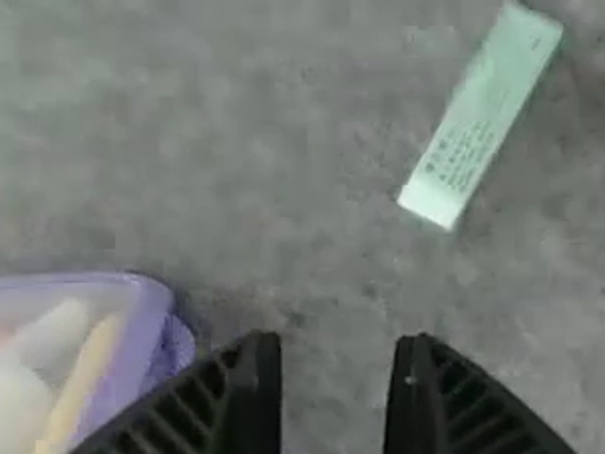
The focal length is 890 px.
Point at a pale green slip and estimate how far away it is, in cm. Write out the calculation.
Pixel: (478, 112)
Endpoints: (421, 218), (538, 12)
Apparent size = sqrt((538 - 421)**2 + (218 - 12)**2) = 237 px
Real size ~ 6.9 cm
Depth = focal length * real size / apparent size = 890 * 6.9 / 237 = 25.9 cm
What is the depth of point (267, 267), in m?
0.257
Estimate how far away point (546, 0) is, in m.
0.260
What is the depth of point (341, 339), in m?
0.248
